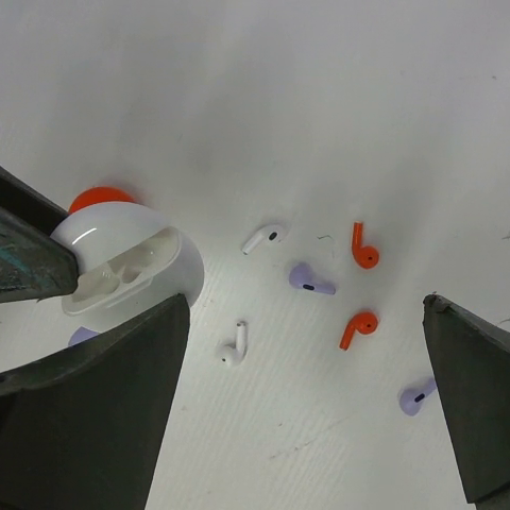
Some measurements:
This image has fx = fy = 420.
How far does the white earbud @ (271, 234) lie from the point of view of this shot? Answer: 28.4 cm
Fingertips to the white charging case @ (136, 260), what's the distance? Answer: 5.9 cm
My fingers vs the white earbud @ (271, 234): how far apart, left to right? Answer: left by 2.4 cm
